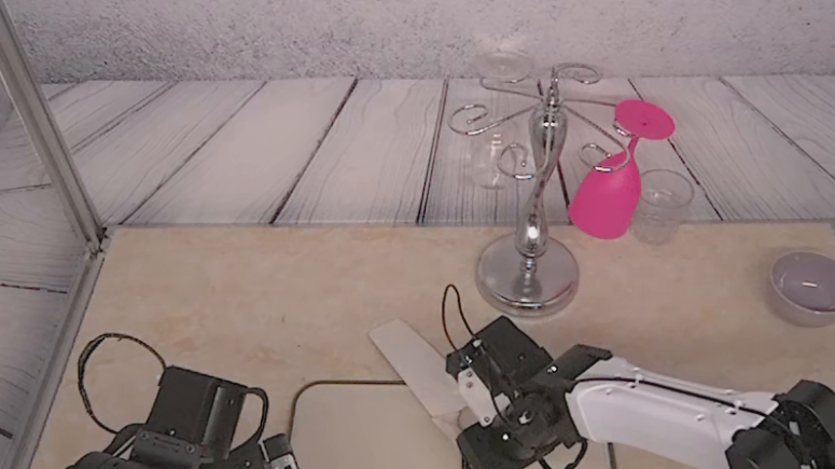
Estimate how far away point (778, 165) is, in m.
1.192
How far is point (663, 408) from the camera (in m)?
0.619
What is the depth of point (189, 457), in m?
0.579
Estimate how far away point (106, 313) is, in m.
1.143
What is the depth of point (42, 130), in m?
1.109
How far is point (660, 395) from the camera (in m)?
0.631
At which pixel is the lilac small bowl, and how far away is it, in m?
(808, 288), 1.115 m
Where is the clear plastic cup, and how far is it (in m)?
(665, 193), 1.221 m
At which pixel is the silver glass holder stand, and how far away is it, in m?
(560, 118), 0.961 m
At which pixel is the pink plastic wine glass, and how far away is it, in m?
(604, 203), 1.050 m
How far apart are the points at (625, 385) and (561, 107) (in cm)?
40.6
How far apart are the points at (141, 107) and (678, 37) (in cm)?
71.9
